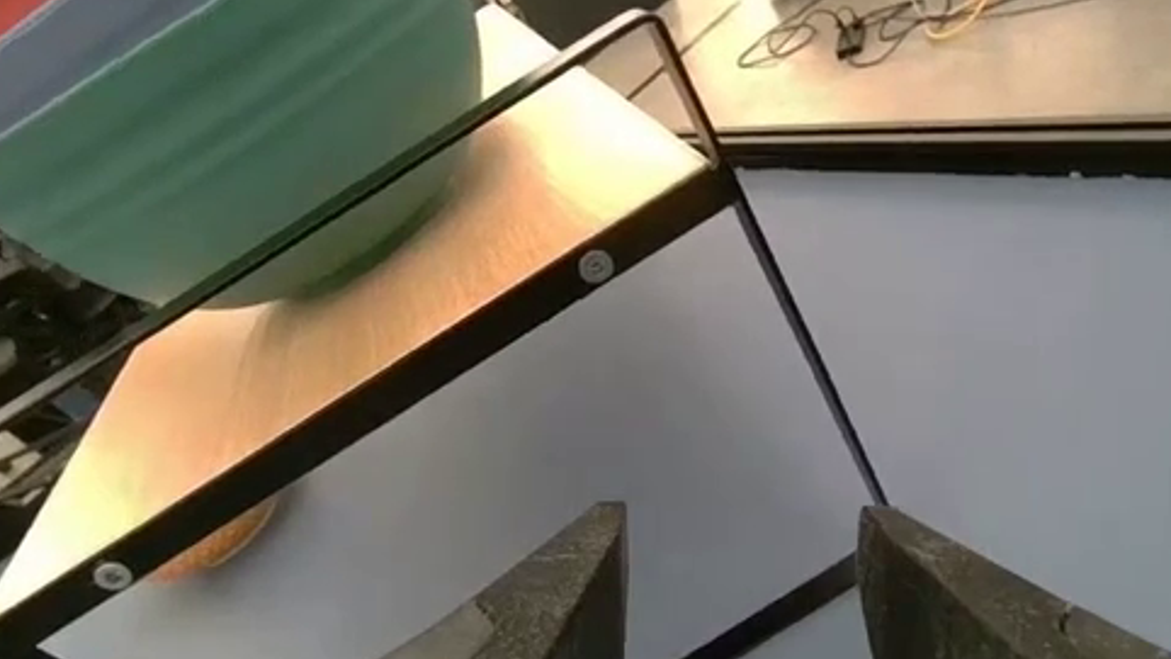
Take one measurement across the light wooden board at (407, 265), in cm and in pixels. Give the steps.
True size ~ 20.6 cm
Endpoints: (57, 488), (644, 116)
Size in pixels = sqrt((644 - 57)**2 + (488 - 116)**2) = 695 px
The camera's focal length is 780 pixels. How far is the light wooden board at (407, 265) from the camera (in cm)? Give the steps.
Depth = focal length * true size / size in pixels = 780 * 20.6 / 695 = 23.1 cm
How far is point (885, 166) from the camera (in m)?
0.460
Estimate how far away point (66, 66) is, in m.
0.160
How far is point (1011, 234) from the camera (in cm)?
36.7
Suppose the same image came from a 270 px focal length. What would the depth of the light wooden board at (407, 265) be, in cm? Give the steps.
Depth = focal length * true size / size in pixels = 270 * 20.6 / 695 = 8.0 cm
